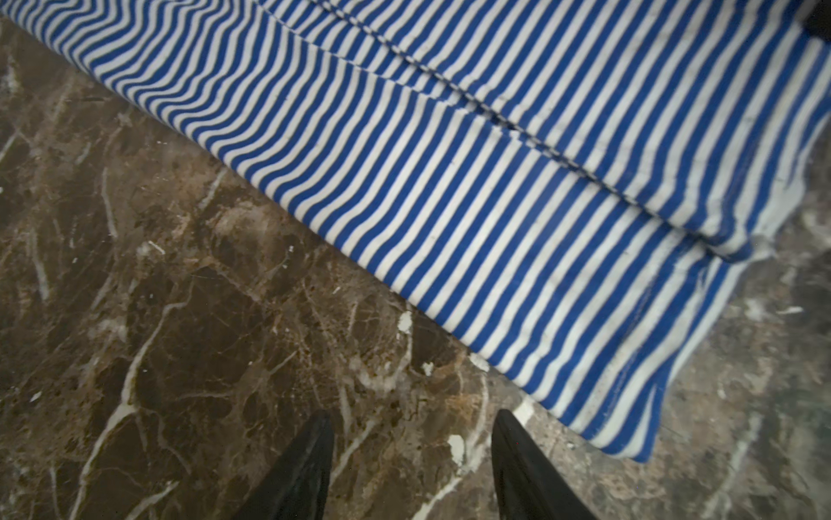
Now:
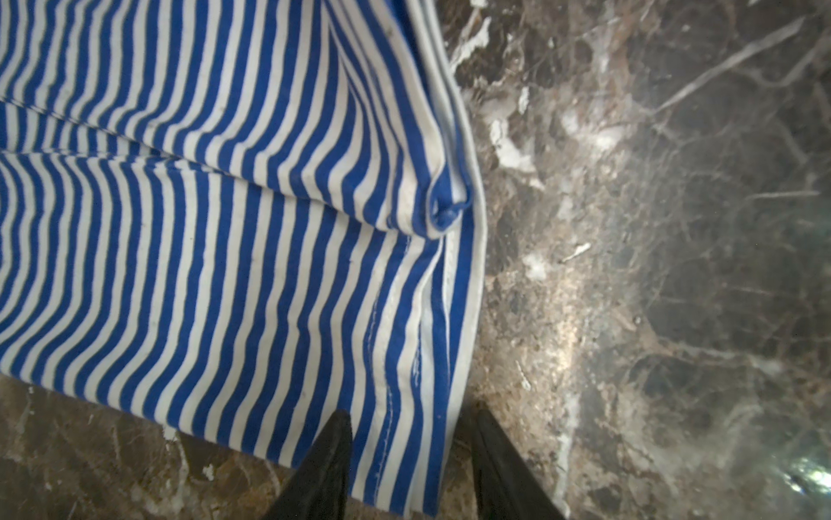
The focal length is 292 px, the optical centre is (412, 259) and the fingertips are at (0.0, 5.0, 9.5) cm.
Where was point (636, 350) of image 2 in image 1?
[817, 399]
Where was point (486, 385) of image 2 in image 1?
[689, 382]
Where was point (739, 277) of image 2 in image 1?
out of view
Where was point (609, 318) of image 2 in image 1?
[802, 367]
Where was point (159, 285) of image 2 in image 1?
[448, 211]
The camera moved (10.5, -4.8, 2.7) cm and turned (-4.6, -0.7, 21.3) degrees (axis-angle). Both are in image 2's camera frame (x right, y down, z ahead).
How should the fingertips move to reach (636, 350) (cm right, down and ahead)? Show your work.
Match in image 1: (817, 399)
Lens distortion: small
Without the rotation = (817, 399) rotated by (4.6, 0.7, -21.3) degrees = (841, 219)
Parallax in x = 841 - 636 = 205 px
Pixels from centre = 841 - 412 = 429 px
Depth = (focal length * move right - pixels from centre * move ahead) / parallax = (292 * 10.5 - 429 * 2.7) / 205 = (3066 - 1158.3) / 205 = 1907.7 / 205 = 9.3 cm
Right of the camera ≈ 7.2 cm
Down from the camera ≈ 2.7 cm
Offset = (right, down, depth) - fingertips = (7.2, 2.7, 9.3) - (0.0, 5.0, 9.5) = (7.2, -2.3, -0.2) cm
Between the fingers? no
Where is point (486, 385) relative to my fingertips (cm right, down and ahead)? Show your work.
Match in image 1: (689, 382)
Lens distortion: small
Without the rotation = (689, 382) rotated by (4.6, 0.7, -21.3) degrees = (713, 249)
Parallax in x = 713 - 486 = 227 px
Pixels from centre = 713 - 412 = 301 px
Depth = (focal length * move right - pixels from centre * move ahead) / parallax = (292 * 10.5 - 301 * 2.7) / 227 = (3066 - 812.7) / 227 = 2253.3 / 227 = 9.9 cm
Right of the camera ≈ 2.6 cm
Down from the camera ≈ 4.0 cm
Offset = (right, down, depth) - fingertips = (2.6, 4.0, 9.9) - (0.0, 5.0, 9.5) = (2.6, -1.0, 0.4) cm
Between the fingers? maybe
